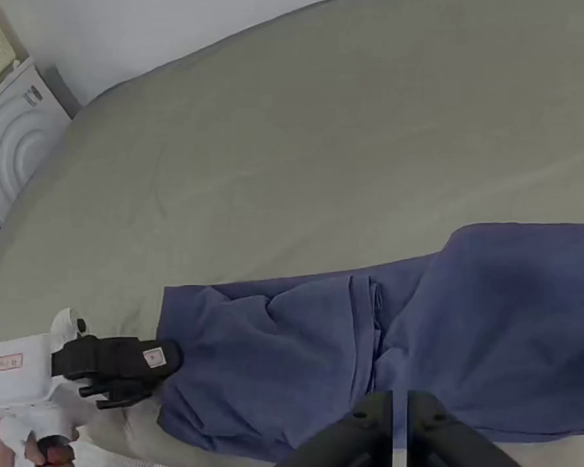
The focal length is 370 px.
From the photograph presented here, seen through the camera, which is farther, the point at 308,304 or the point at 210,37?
the point at 210,37

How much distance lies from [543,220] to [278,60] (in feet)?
2.13

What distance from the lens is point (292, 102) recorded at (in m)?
0.58

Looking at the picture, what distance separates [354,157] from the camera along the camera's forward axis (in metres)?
0.42

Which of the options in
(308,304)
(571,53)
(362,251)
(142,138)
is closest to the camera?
(308,304)

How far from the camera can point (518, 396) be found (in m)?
0.17

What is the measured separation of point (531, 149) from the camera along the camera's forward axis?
1.034 feet

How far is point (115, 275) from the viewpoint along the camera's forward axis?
0.50m

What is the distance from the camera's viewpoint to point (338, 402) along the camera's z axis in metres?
0.24

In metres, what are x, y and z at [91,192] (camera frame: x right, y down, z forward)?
(-0.436, -0.084, 0.738)

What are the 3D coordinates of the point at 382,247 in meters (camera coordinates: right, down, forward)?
(0.081, 0.013, 0.325)

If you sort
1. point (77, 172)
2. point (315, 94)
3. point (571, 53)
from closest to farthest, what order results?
point (571, 53), point (315, 94), point (77, 172)

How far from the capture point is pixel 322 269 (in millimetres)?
339

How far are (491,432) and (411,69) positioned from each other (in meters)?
0.49

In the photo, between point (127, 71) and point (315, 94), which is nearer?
point (315, 94)

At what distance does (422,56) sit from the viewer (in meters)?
0.52

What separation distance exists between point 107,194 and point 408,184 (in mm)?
578

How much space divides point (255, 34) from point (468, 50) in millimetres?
712

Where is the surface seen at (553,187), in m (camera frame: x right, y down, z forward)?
(0.236, -0.044, 0.278)

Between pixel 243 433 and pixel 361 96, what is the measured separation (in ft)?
1.45

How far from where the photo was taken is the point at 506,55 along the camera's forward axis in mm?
436

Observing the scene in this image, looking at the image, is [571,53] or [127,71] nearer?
[571,53]

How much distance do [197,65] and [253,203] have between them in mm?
761
